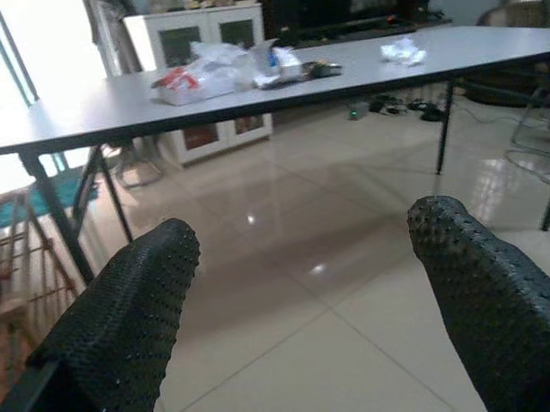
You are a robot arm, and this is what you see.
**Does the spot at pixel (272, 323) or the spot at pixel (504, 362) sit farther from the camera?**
the spot at pixel (272, 323)

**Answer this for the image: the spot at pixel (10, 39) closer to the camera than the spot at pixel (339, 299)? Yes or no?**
no

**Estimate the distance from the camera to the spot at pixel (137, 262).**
approximately 7.2 centimeters

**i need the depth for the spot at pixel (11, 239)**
approximately 77.0 centimeters

